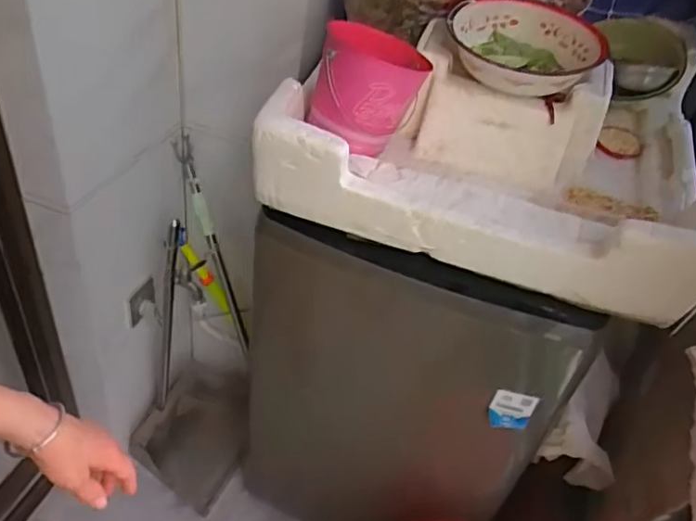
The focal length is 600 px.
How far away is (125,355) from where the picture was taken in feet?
4.275

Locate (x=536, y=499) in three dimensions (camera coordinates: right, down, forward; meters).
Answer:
(0.348, 0.439, 1.104)

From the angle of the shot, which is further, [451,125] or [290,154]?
[451,125]

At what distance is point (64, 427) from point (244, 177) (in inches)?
34.08

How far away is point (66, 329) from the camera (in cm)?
113.4

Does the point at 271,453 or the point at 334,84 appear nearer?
the point at 334,84

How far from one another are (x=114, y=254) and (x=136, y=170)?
180mm

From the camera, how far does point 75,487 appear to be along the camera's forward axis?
545 millimetres

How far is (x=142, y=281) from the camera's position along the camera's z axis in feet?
4.014

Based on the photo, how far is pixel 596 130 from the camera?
2.831ft

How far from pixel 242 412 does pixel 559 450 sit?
832mm

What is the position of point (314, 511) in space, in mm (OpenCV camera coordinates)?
(-79, 590, 1419)

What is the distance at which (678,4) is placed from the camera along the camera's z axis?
3.454 ft

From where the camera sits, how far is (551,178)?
2.760 feet

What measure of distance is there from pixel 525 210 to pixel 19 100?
0.740 meters

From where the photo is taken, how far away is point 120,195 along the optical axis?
109.2 cm

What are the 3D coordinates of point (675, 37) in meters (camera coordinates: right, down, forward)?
(0.561, -0.383, 1.010)

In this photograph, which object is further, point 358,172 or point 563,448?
point 563,448

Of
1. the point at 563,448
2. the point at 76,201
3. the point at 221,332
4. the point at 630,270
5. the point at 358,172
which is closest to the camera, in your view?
the point at 630,270

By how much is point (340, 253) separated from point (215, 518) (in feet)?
2.922

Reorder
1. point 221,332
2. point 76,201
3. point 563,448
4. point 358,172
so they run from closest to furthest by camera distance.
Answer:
point 358,172 < point 563,448 < point 76,201 < point 221,332

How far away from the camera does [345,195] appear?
0.781 metres

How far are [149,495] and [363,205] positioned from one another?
95.6 centimetres
